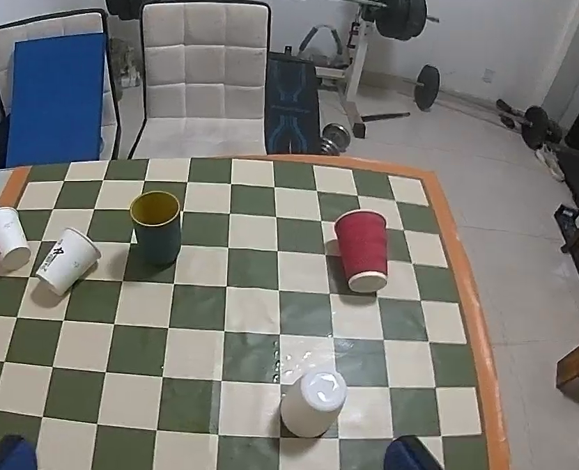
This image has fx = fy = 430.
closer to camera: the spot at x=96, y=103 or the spot at x=347, y=341?
the spot at x=347, y=341
closer to camera: the spot at x=495, y=95 or the spot at x=434, y=295?
the spot at x=434, y=295
closer to camera: the spot at x=513, y=300 or the spot at x=207, y=461?
the spot at x=207, y=461
How much is the distance from the spot at x=111, y=285 to the spot at x=495, y=95? In cm, please.
294.1 cm
What's the distance to the spot at x=111, y=285 from the camera position? In cm, please.
59.3 cm
If you measured straight from the spot at x=434, y=295 to the spot at x=207, y=461 with a ruler, what would you get? In cm, please.
44.7 cm
